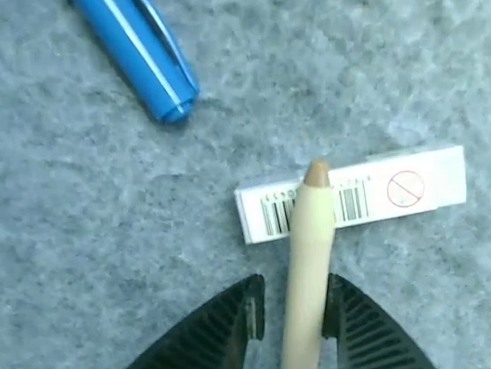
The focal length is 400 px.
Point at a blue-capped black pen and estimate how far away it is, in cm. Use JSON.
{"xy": [130, 26], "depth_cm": 9.6}
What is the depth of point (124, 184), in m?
0.116
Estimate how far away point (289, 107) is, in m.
0.112
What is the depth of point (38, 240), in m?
0.119
